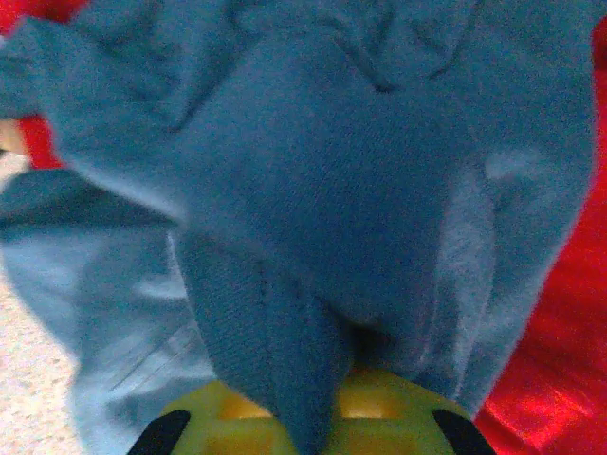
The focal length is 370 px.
depth reading for the spot at x=219, y=15: 5.8 inches
depth at the spot at x=591, y=104: 4.8 inches
estimated depth of the spot at x=263, y=142: 4.6 inches
the spot at x=475, y=156 ↔ the spot at x=518, y=275 distance: 1.6 inches
the spot at x=108, y=266 depth from viewpoint: 5.0 inches
distance camera to the spot at x=518, y=275: 4.7 inches
depth at the spot at x=157, y=354: 5.0 inches
dist the spot at x=591, y=104 to the spot at x=263, y=142: 4.3 inches
